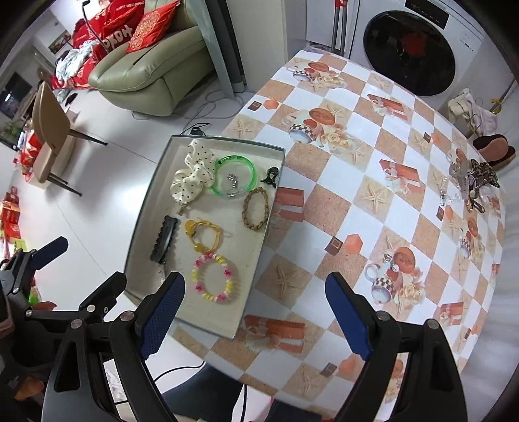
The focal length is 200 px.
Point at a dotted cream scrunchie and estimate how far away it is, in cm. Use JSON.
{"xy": [190, 180], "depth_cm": 27.9}
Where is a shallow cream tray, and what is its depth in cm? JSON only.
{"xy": [240, 246], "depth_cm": 29.7}
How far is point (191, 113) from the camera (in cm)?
107.1
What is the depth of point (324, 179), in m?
0.306
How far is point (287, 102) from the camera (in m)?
0.347
